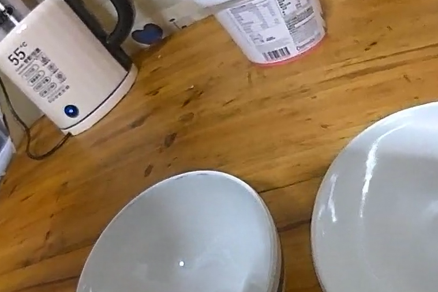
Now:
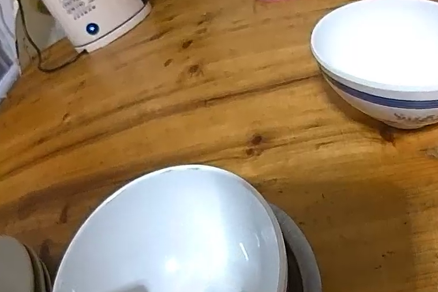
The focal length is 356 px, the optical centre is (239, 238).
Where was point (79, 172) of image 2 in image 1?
out of view
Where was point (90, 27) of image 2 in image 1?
[69, 109]
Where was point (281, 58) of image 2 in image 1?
[283, 175]
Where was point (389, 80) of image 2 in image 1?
[434, 249]
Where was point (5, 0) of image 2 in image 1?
out of view
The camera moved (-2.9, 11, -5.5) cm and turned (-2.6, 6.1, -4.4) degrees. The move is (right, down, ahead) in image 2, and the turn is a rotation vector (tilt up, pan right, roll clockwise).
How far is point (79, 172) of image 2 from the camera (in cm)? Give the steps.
Match in image 1: out of view, so can't triangulate
Depth by eye: about 30.2 cm
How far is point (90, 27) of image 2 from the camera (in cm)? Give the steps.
Match in image 1: (69, 109)
Lens distortion: too large to triangulate
Depth by eye: about 43.2 cm
